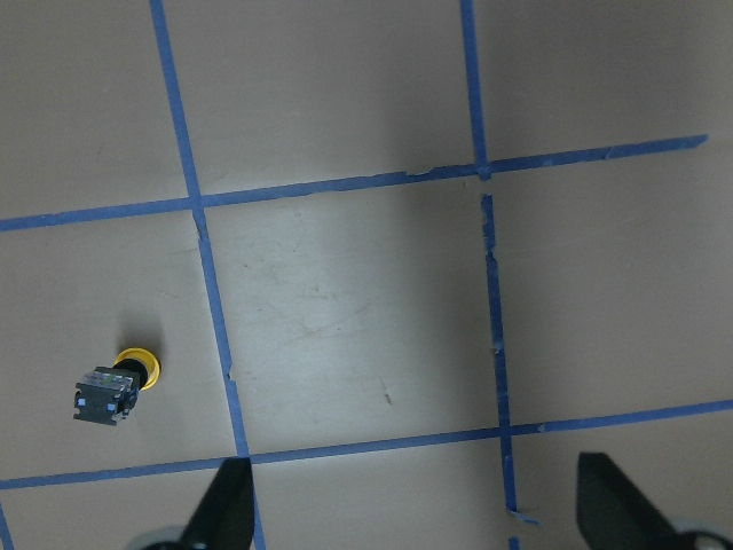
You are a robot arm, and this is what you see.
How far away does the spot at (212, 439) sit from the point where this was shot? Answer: 49.0cm
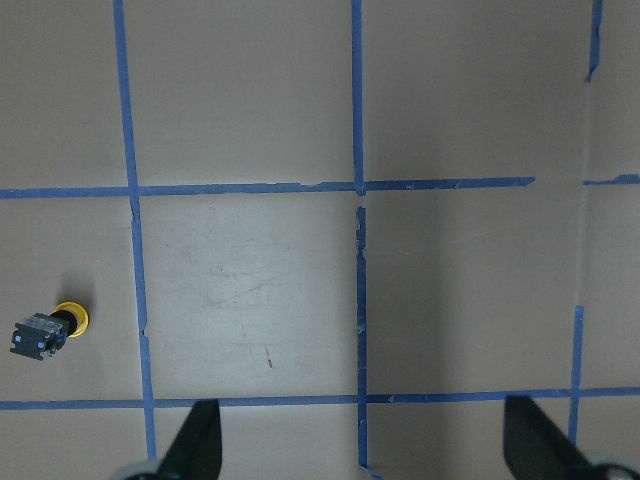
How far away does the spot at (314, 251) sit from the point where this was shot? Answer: 50.3cm
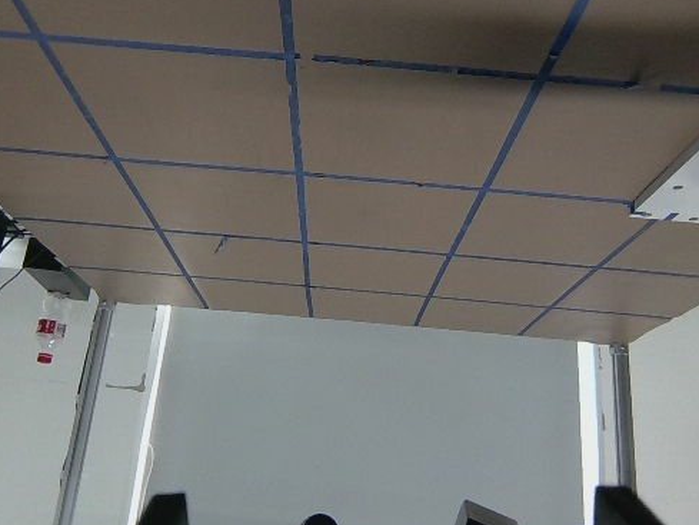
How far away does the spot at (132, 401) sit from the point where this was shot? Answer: 262.0cm
